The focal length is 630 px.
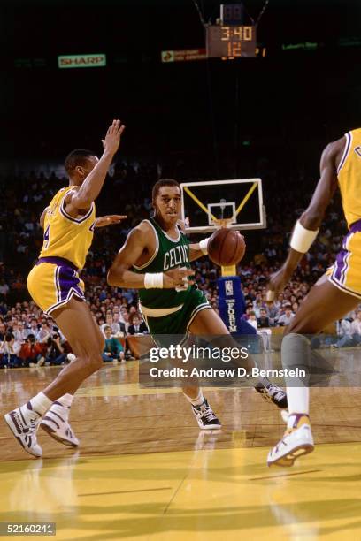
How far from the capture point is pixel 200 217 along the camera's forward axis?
1446cm

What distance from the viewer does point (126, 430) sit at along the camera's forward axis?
4859 millimetres

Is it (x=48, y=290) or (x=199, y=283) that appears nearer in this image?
(x=48, y=290)

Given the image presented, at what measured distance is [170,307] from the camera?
15.4 ft

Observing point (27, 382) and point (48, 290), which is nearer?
point (48, 290)

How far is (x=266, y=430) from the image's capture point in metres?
4.52

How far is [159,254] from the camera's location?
15.3 feet

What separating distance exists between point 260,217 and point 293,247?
10.0 metres

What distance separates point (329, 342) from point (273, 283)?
11.4 meters

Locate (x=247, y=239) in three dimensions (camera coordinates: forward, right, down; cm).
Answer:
(2041, 218, -102)

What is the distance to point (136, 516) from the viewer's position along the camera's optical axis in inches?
100

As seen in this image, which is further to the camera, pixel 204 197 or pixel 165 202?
pixel 204 197

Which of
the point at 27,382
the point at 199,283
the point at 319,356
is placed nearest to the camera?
the point at 27,382

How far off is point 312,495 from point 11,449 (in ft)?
7.76

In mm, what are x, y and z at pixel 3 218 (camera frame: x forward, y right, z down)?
(20047, -5679, -1657)

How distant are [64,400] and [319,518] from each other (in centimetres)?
229

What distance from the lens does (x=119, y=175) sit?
22156 mm

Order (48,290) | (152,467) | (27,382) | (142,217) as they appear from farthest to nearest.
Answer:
(142,217) > (27,382) > (48,290) > (152,467)

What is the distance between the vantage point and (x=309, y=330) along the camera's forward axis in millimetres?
3000

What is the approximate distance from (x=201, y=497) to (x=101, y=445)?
166 cm

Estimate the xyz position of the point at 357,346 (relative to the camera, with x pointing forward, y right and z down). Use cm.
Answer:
(1391, 392, 168)

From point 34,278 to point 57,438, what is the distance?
42.4 inches

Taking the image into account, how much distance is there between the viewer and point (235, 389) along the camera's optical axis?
762cm
